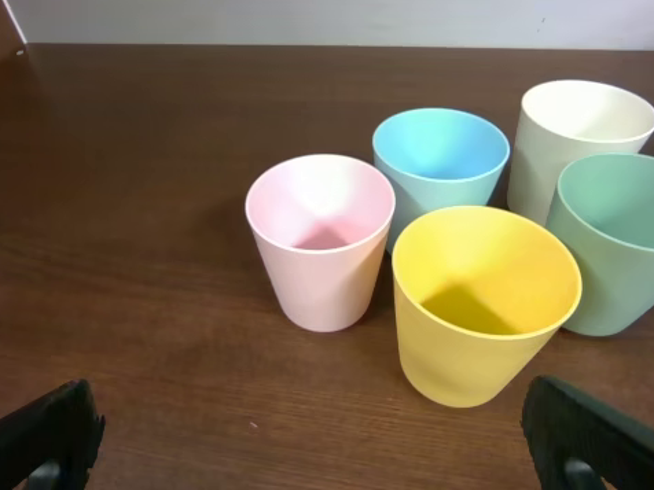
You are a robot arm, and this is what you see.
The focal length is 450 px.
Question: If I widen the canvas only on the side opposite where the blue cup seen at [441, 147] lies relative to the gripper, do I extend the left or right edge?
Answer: left

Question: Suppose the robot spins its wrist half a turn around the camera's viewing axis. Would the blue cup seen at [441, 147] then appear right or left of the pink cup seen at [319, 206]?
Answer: left

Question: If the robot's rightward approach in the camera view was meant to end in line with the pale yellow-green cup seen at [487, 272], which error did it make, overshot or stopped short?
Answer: stopped short

